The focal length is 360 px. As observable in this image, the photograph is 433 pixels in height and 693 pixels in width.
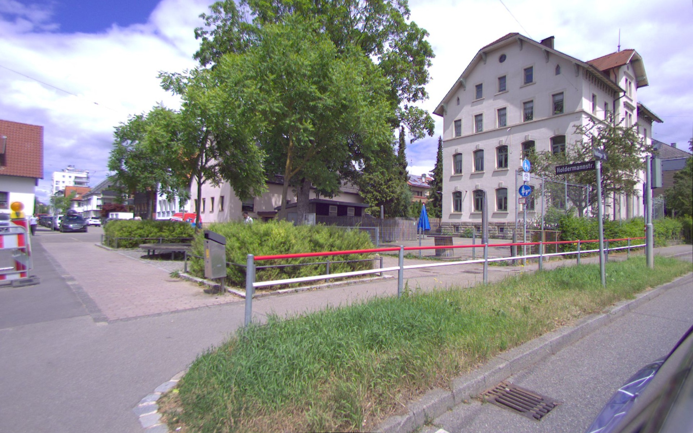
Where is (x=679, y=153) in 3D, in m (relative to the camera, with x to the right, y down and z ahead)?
(52.36, -8.80, 55.59)

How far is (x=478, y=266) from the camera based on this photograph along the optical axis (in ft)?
40.0

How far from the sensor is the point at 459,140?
36.4 meters

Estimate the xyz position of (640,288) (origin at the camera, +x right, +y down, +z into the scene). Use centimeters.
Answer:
(610, 150, 731)

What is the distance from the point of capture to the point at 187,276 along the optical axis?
835 cm

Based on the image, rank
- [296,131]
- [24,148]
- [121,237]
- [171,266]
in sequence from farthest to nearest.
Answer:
[24,148]
[121,237]
[171,266]
[296,131]

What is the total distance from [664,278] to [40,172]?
41364mm

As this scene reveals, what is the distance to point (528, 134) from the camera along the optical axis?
30.7m

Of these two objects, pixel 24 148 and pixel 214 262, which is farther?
pixel 24 148

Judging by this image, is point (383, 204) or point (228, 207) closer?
point (228, 207)

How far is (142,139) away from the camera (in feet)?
35.6

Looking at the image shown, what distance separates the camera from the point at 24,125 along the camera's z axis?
33784mm

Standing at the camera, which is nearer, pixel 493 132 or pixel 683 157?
pixel 493 132

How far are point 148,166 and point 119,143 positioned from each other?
4.64 feet

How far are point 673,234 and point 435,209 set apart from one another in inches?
1013

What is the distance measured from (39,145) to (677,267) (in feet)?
147

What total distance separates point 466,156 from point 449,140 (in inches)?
108

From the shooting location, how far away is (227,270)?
6.65m

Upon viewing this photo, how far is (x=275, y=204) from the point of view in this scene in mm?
32336

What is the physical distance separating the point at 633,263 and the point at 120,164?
804 inches

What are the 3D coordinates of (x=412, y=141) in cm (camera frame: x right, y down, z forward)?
(414, -403, 2109)

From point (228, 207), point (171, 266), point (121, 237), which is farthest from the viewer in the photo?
point (228, 207)

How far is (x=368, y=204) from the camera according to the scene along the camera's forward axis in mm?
37290
